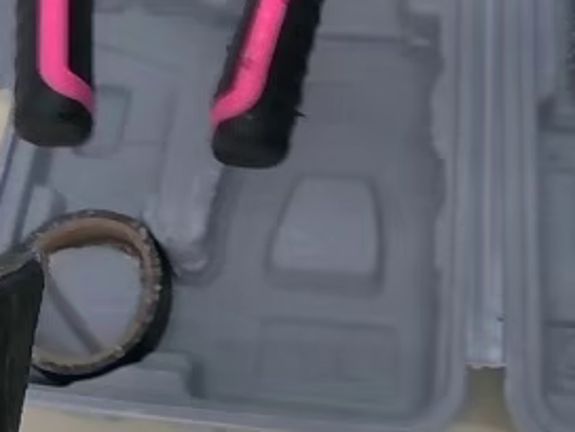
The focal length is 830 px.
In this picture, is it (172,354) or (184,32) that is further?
(184,32)

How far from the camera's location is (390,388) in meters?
0.195

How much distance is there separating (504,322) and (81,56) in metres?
0.112

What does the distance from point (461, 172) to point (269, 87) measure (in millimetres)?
93

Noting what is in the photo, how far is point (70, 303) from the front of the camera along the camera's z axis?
20.9 centimetres

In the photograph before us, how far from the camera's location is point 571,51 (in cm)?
22.2

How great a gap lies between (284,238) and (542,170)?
67 millimetres

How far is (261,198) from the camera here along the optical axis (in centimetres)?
21.9

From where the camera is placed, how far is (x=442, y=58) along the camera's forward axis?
22.2 cm

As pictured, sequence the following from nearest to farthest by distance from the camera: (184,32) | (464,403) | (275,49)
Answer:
(275,49) → (464,403) → (184,32)

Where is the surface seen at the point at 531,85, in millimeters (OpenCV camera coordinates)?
(61, -33, 210)

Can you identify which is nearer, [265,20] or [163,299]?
[265,20]

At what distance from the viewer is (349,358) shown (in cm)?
20.0

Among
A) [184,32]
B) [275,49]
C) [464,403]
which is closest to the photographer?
[275,49]

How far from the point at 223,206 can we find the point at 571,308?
8.9 centimetres

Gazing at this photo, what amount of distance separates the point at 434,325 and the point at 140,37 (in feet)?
0.386

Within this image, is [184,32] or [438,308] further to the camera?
[184,32]

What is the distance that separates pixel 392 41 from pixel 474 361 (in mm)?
95

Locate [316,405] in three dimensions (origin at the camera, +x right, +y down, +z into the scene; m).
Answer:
(0.007, 0.044, 0.195)

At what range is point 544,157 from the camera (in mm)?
211

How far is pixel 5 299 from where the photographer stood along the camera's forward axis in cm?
8.6

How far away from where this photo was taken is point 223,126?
0.124m

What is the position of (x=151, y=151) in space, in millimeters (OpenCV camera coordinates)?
(-37, -18, 226)
